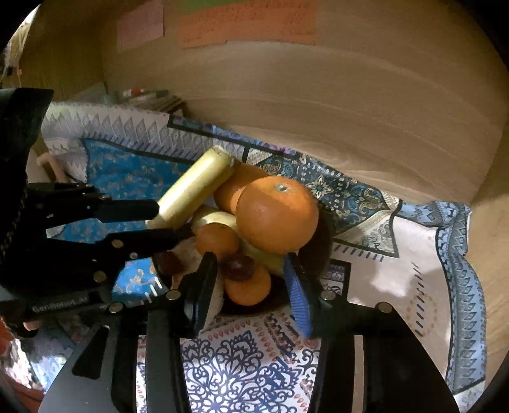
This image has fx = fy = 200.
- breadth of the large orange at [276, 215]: 2.4 inches.
